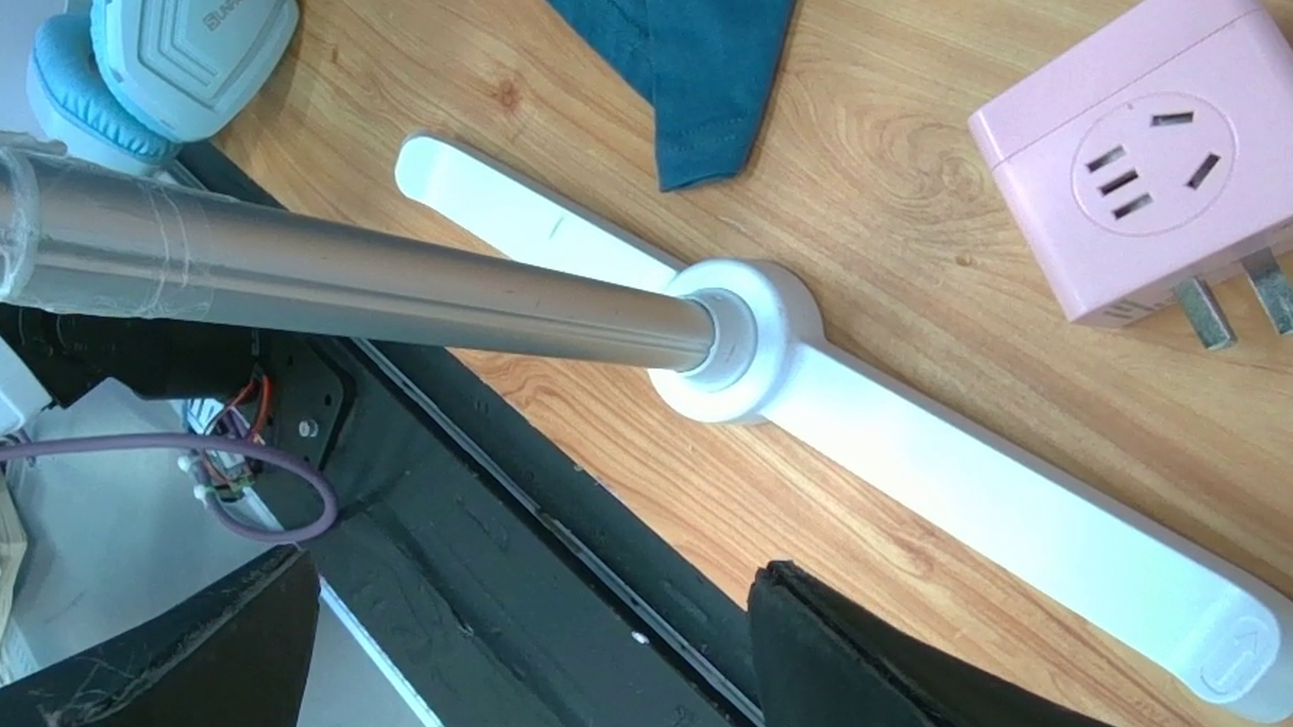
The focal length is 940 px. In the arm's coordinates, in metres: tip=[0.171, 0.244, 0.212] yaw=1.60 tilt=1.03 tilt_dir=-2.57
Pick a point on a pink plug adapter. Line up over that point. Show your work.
Pink plug adapter: pixel (1173, 162)
Where the gripper would land: (916, 489)
Error right in the image ≈ 0.069 m
Error up in the image ≈ 0.078 m
Image right, in the arm's axes = (cos(yaw), sin(yaw)) = (cos(1.60), sin(1.60)) = (-0.029, 1.000)
Image up, in the arm's axes = (-sin(yaw), cos(yaw)) = (-1.000, -0.029)
Move = error right · image right + error up · image up = 0.069 · (-0.029, 1.000) + 0.078 · (-1.000, -0.029) = (-0.080, 0.067) m
Goal = tip + move = (0.171, 0.244) + (-0.080, 0.067) = (0.091, 0.311) m
Length of the move = √((-0.080)² + 0.067²) = 0.104 m
Lined up before moving (within 0.02 m)? 0.104 ≥ 0.02, so no
